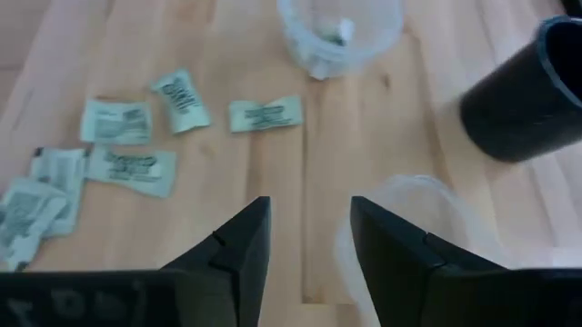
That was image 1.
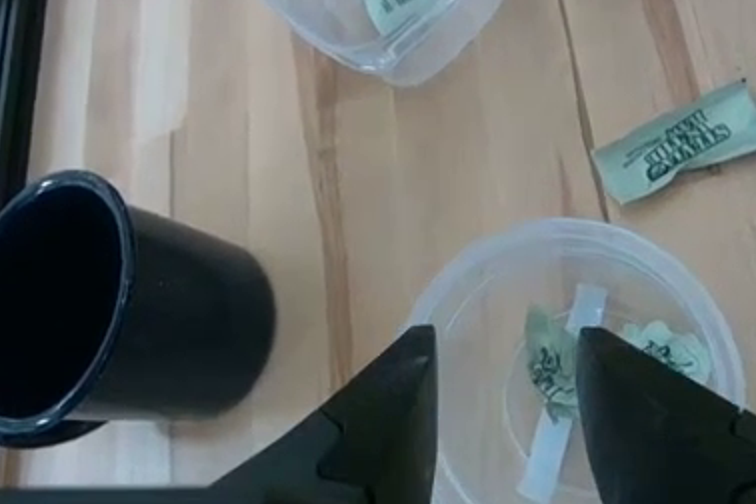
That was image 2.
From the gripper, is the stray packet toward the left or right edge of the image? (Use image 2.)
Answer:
right
